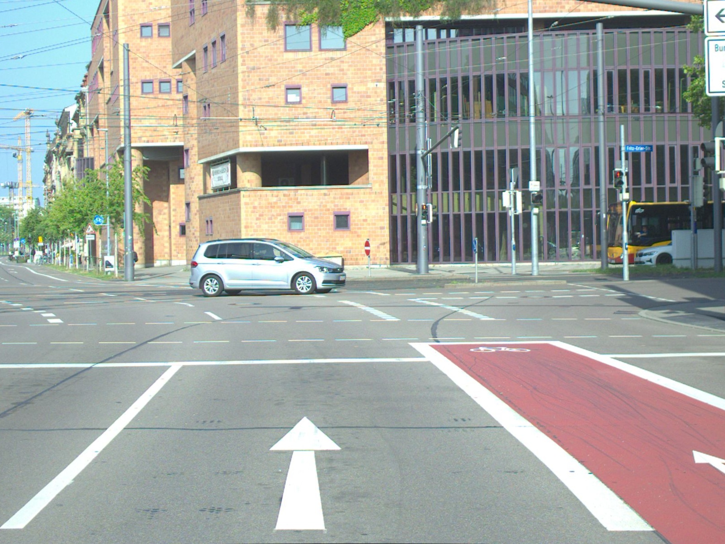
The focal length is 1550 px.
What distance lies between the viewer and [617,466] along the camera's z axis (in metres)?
10.2

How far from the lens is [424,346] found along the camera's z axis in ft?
71.2

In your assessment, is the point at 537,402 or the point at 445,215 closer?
the point at 537,402

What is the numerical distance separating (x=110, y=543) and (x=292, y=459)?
2.98 m

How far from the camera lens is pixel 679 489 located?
30.6 feet

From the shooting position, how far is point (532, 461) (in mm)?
10655

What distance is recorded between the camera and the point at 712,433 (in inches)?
473

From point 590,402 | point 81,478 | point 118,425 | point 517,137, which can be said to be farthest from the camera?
point 517,137

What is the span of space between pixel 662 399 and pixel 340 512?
6.49 metres

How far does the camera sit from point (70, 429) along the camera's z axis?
40.3 ft

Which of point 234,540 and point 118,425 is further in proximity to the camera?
point 118,425

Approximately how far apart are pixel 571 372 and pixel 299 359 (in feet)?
12.2

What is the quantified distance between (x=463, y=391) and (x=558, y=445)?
3982mm

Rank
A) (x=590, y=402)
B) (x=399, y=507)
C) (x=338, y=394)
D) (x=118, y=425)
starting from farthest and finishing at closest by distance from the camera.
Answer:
(x=338, y=394) > (x=590, y=402) > (x=118, y=425) > (x=399, y=507)

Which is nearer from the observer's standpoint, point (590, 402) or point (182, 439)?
point (182, 439)

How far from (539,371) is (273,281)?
27.0 metres

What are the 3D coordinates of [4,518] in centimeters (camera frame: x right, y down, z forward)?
(-193, 132, 836)

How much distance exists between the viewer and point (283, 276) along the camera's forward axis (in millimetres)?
43811

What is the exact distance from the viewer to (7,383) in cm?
1615

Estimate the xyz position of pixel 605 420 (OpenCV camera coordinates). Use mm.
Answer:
(2021, 1220, 12923)

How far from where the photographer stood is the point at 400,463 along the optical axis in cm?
1042

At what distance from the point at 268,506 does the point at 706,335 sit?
52.9 ft

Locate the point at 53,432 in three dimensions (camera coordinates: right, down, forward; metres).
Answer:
(-2.43, 1.25, 12.21)
